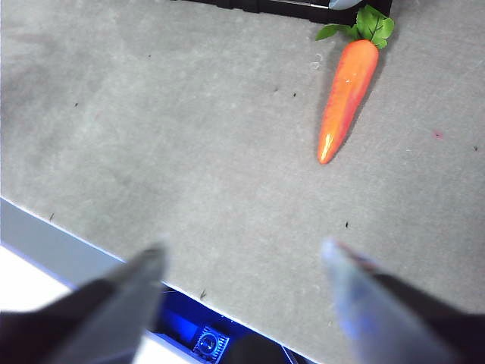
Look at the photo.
In the end effector's own frame, reaching the carrot seen at (348, 99) takes a move of 0.10 meters right, 0.02 meters up and 0.25 meters forward.
